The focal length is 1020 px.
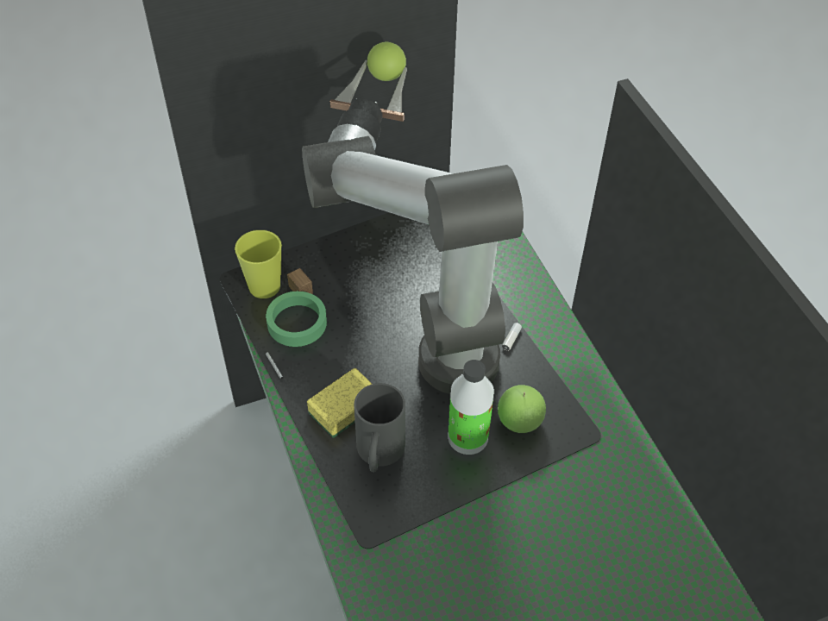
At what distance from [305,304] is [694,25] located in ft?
7.674

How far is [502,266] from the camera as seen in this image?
1.764 m

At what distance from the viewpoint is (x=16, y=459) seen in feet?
7.873

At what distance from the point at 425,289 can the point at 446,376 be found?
210mm

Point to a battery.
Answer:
[511,336]

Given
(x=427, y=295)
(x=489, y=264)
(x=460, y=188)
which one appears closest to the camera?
(x=460, y=188)

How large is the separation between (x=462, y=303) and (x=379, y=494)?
0.303 meters

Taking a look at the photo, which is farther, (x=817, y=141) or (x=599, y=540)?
(x=817, y=141)

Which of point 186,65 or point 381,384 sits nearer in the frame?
point 381,384

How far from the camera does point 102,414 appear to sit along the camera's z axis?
8.139 feet

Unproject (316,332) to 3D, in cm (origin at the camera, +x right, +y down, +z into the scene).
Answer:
(-15.6, 3.5, 164.5)

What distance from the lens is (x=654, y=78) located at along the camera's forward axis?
3316 mm

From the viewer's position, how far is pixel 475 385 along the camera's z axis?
4.637 ft

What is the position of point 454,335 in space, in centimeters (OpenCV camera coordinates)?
(5.9, 3.7, 149.6)

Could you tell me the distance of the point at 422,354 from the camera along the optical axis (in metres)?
1.597

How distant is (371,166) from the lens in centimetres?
149.7

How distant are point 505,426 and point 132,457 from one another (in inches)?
47.12

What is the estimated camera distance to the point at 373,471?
145.7 centimetres
